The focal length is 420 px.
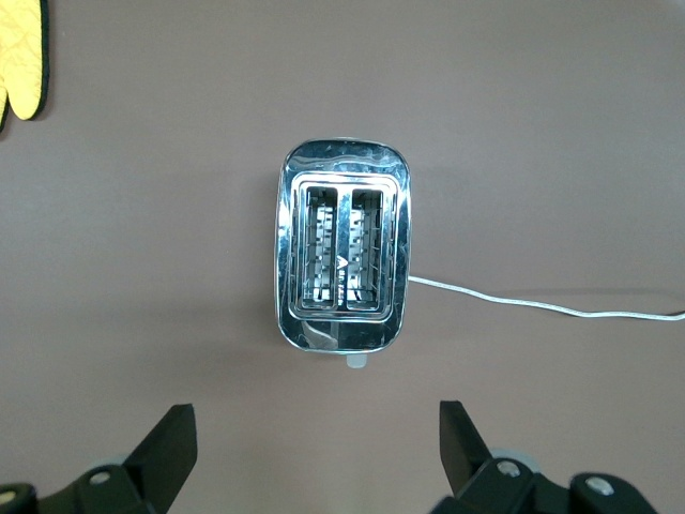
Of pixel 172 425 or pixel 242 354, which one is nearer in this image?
pixel 172 425

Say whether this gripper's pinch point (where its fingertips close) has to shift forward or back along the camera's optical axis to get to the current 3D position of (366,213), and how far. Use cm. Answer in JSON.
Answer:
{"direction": "forward", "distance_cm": 40.0}

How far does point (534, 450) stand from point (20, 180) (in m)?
0.928

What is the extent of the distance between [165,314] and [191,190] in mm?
200

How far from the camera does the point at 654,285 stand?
0.676 meters

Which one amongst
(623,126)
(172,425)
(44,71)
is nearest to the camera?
(172,425)

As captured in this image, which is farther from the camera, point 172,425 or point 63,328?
point 63,328

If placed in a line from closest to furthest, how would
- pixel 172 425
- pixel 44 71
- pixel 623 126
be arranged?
pixel 172 425 → pixel 44 71 → pixel 623 126

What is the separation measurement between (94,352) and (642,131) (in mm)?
944

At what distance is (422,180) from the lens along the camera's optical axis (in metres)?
0.652

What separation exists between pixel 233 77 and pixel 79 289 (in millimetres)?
408

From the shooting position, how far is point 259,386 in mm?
665

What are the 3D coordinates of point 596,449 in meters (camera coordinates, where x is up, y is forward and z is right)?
(-0.322, 0.693, 0.425)

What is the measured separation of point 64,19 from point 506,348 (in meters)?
0.853

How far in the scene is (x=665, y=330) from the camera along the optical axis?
0.682 meters

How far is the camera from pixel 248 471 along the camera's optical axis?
0.674 metres

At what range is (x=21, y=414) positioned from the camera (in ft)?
2.142

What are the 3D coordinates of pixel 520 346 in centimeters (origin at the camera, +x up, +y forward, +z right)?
(-14.4, 67.6, 28.8)

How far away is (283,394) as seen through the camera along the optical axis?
2.191 feet

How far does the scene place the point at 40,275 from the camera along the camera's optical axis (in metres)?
0.639

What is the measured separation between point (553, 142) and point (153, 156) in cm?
62.8

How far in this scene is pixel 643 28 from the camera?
64.8cm

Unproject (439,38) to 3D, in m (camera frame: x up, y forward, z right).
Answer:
(0.342, 0.638, 0.146)

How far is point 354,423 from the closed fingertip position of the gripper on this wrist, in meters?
0.553

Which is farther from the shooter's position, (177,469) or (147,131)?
(147,131)

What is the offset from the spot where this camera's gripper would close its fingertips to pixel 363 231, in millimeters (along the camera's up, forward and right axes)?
(97, 408, 36)

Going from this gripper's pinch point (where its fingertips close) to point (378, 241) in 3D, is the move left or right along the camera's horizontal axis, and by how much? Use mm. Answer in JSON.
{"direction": "right", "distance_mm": 53}
